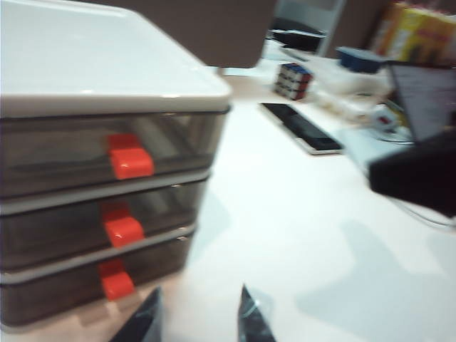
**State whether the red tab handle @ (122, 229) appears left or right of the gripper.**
From what I can see, left.

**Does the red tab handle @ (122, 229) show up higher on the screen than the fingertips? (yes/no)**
Yes.

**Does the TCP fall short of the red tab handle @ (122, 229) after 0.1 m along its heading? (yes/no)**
no

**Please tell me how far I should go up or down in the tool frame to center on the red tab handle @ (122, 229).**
It's 0.039 m down.

